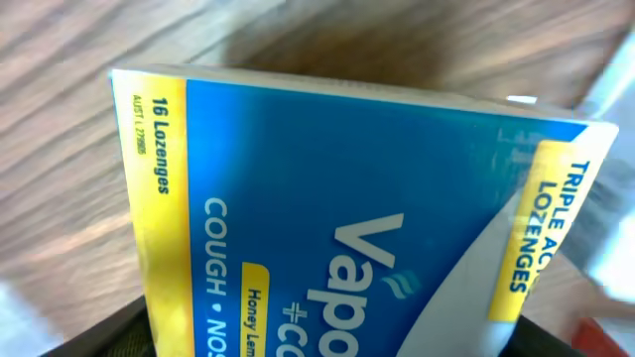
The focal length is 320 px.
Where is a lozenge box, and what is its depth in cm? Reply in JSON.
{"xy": [346, 218], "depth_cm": 5.5}
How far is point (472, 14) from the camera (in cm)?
9.1
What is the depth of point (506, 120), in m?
0.049
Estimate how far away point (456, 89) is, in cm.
9.9
